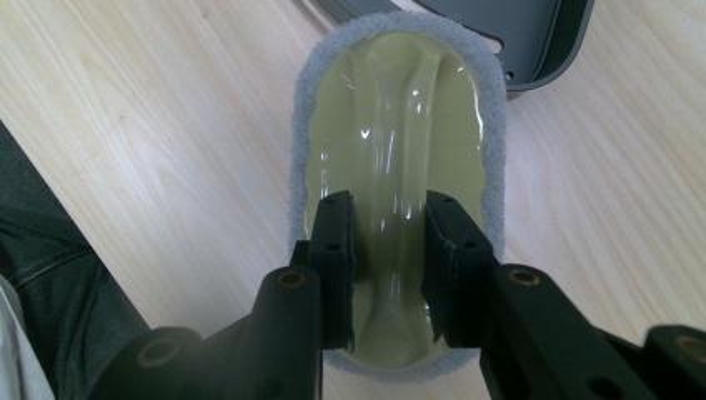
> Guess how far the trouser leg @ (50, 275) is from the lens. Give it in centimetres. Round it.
33 cm
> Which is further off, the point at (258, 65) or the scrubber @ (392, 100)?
the point at (258, 65)
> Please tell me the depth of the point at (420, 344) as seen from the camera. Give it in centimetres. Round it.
10 cm
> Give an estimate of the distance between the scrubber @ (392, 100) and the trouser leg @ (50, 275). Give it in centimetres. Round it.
39 cm
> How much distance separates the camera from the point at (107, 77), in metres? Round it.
0.22 m
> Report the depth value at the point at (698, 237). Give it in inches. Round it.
8 in
